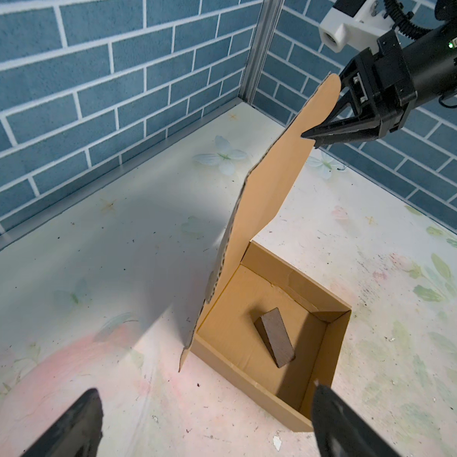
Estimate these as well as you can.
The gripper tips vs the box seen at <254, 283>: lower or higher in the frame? Lower.
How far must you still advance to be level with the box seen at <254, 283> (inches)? 9.9 inches.
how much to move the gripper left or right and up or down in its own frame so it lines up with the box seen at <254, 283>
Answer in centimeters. Right by 7.0 centimeters and down by 13.0 centimeters.
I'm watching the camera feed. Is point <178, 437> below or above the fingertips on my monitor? Below.
